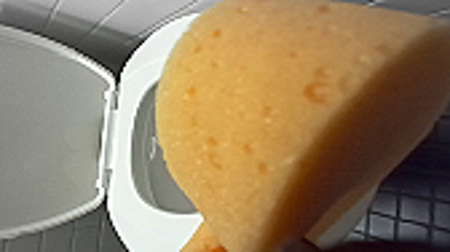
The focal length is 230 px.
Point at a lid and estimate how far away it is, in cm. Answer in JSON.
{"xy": [54, 84], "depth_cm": 47.4}
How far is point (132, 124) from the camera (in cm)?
48.3
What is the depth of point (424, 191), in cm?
44.2
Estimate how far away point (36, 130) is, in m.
0.451
